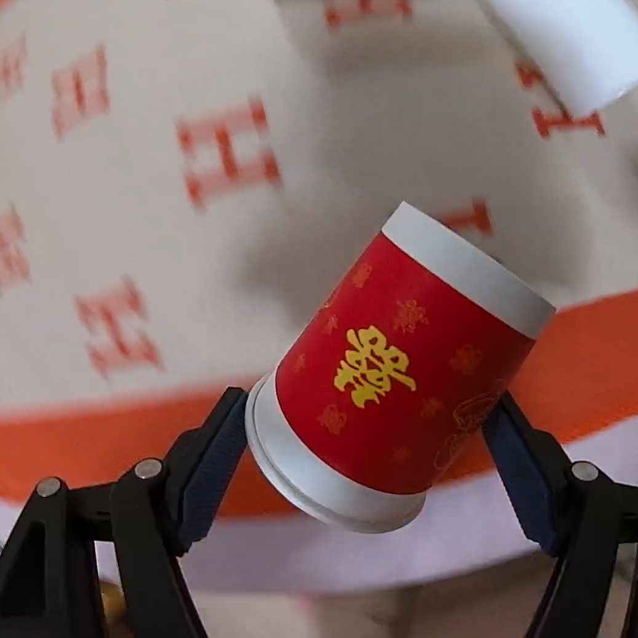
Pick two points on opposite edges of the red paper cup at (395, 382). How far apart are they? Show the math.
Real size ≈ 5.0 cm
Edges: (310, 322), (470, 436)
Size in the image = √((470 - 310)² + (436 - 322)²) = 196 px
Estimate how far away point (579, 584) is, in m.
0.041
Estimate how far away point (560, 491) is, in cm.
6.6
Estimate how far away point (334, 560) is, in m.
0.188
